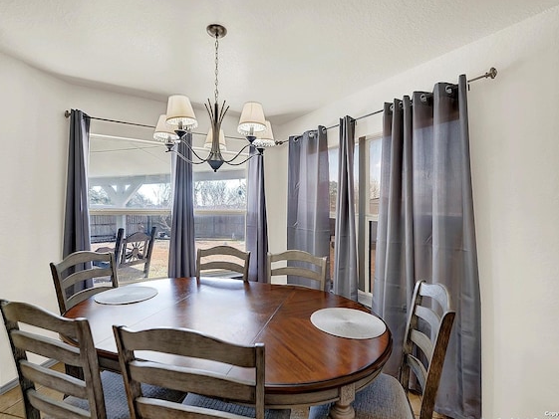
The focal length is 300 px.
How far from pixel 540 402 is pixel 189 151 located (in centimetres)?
332

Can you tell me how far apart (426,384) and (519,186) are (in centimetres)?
129

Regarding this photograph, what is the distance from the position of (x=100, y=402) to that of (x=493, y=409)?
2181mm

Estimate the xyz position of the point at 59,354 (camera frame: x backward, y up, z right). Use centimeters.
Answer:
(-109, -53, -81)

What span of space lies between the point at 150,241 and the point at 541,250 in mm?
3320

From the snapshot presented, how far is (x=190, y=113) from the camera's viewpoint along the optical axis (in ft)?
5.70

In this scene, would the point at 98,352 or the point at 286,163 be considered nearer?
the point at 98,352

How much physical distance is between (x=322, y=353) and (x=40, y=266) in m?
2.46

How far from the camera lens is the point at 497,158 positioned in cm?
190

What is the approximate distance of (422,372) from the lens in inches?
54.0

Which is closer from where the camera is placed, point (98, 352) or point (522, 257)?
point (98, 352)

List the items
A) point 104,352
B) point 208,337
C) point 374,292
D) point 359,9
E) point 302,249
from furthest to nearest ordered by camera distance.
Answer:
1. point 302,249
2. point 374,292
3. point 359,9
4. point 104,352
5. point 208,337

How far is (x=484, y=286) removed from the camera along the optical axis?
1.95 meters

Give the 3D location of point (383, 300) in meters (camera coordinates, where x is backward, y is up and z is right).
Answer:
(-2.40, -0.71, 0.81)

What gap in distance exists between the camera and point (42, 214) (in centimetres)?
246

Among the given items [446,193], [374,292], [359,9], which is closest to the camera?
[359,9]

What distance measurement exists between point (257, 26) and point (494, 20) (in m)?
1.36

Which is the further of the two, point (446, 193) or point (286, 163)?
point (286, 163)

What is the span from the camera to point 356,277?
108 inches

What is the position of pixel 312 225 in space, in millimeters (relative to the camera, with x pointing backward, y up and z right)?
(-3220, -168, 343)

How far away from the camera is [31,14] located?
1.67 metres

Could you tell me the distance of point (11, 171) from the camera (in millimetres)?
2214

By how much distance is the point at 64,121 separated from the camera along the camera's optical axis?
2621mm
